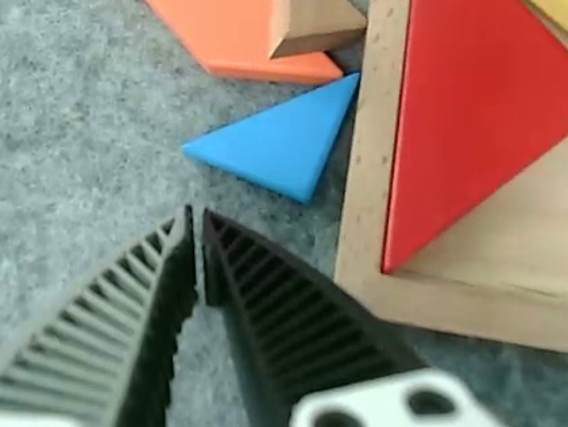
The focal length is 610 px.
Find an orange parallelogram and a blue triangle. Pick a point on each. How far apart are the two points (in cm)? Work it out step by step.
Orange parallelogram: at (205, 6), depth ≈ 15.9 cm
Blue triangle: at (279, 141), depth ≈ 14.8 cm
Gap in the image plane ≈ 4.0 cm
Depth gap = 15.9 − 14.8 = 1.1 cm
Distance = √(gap in the image plane² + depth gap²) = √(4.0² + 1.1²) = 4.1 cm
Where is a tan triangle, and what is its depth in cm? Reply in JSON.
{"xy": [306, 11], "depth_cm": 15.1}
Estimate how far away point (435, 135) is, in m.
0.14
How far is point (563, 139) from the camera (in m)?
0.14
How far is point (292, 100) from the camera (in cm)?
15.0
